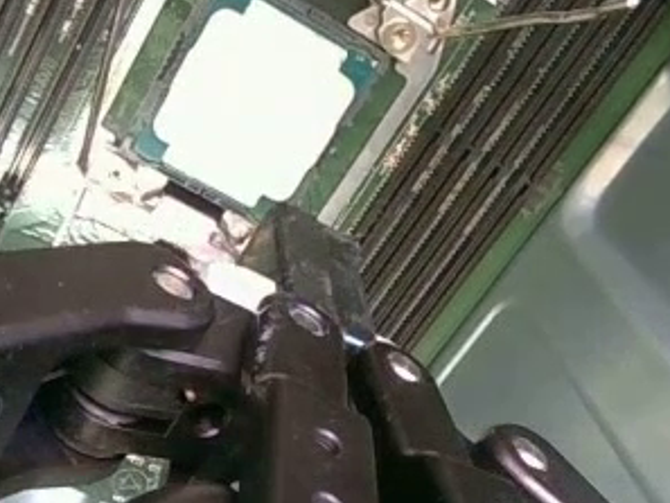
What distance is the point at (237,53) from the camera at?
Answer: about 23.3 centimetres
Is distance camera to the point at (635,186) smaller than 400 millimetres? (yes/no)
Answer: yes
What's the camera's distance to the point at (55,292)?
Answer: about 9.6 centimetres
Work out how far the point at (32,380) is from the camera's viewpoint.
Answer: about 9.4 centimetres
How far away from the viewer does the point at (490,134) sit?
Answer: about 25.9 centimetres
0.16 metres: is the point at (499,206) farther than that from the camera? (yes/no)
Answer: yes
